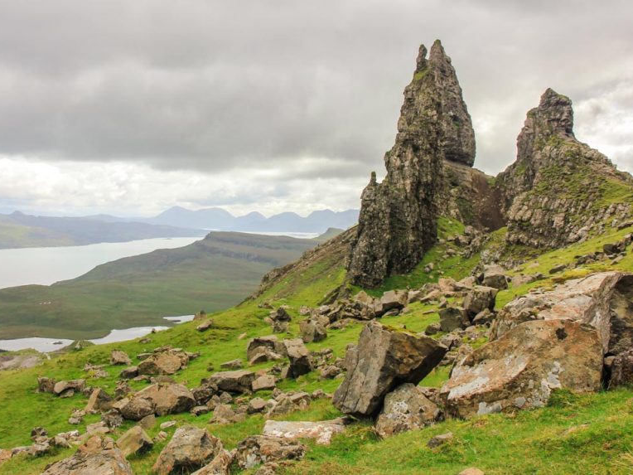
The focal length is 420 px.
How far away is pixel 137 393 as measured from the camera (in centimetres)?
3972

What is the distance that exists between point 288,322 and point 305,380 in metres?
37.2

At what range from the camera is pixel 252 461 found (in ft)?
61.5

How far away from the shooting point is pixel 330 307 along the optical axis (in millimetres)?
73295

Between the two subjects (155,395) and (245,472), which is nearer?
(245,472)

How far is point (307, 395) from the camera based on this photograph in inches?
1238

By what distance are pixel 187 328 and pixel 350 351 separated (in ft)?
171

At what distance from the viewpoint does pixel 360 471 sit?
16.5m

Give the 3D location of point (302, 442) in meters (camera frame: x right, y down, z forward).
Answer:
(-0.75, 9.96, 20.41)

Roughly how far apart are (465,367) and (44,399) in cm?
5317

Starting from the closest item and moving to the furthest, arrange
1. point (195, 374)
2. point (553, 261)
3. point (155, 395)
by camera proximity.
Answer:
point (155, 395), point (195, 374), point (553, 261)

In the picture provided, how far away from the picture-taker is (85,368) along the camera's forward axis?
192ft

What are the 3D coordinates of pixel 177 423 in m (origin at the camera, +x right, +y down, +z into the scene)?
(-11.24, 14.99, 33.13)

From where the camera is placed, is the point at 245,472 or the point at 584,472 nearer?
the point at 584,472

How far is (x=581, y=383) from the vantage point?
61.2ft

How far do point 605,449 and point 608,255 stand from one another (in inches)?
2285

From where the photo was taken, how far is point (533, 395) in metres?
18.8

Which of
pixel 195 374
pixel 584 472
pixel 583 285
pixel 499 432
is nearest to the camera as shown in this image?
pixel 584 472

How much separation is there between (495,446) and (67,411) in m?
47.3

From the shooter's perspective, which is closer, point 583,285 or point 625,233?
point 583,285

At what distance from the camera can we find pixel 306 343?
54691 millimetres

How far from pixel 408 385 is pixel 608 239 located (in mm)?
70258

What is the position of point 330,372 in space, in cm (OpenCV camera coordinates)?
(124, 1253, 3909)
